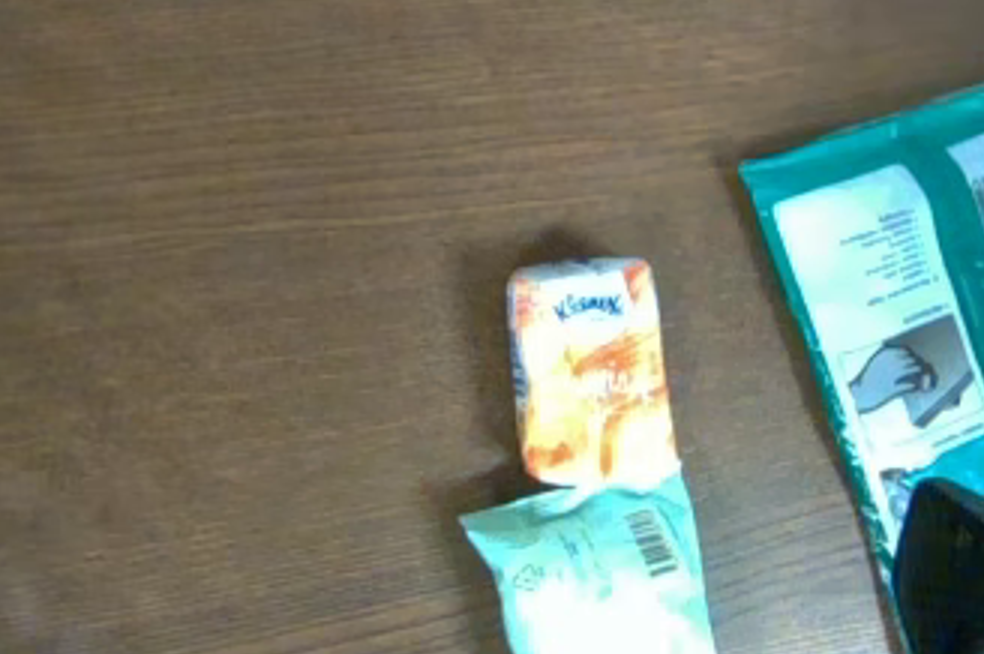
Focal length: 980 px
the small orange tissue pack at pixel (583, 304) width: 52 mm
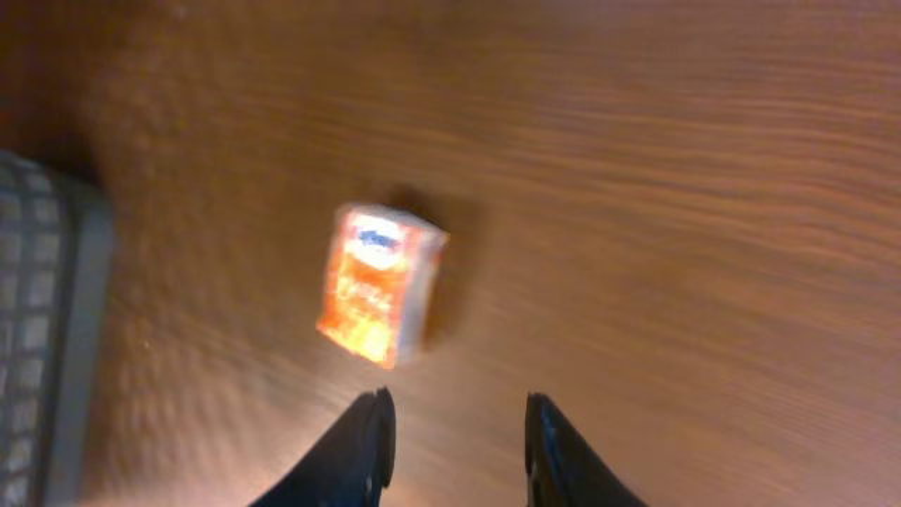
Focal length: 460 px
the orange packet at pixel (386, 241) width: 59 mm
